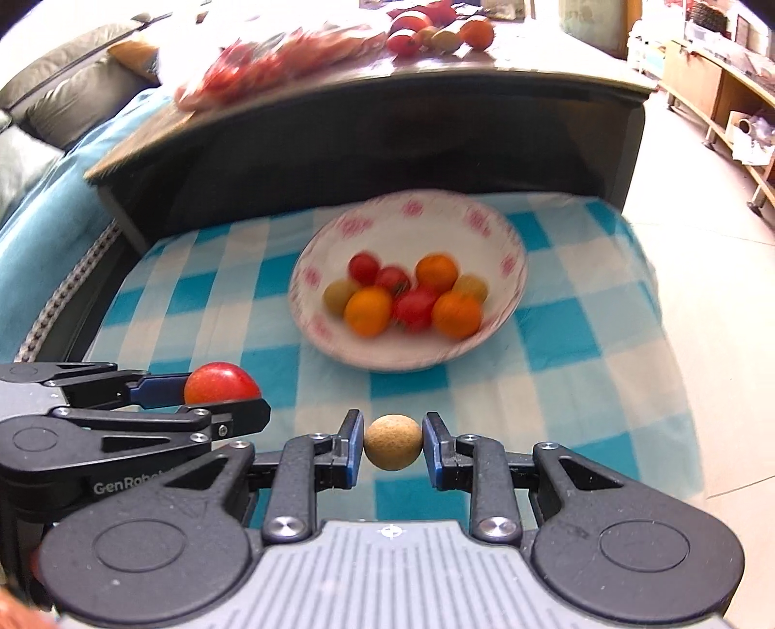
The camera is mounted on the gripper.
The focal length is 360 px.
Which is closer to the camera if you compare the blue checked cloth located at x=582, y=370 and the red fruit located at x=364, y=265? The closer one is the blue checked cloth.
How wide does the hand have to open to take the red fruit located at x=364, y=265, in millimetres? 24 millimetres
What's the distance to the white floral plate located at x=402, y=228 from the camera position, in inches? The camera is 12.4 inches from the white floral plate located at x=402, y=228.
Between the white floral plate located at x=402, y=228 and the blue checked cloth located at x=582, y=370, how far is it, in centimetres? 19.5 centimetres
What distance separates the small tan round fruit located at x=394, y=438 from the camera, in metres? 0.133 metres from the camera.
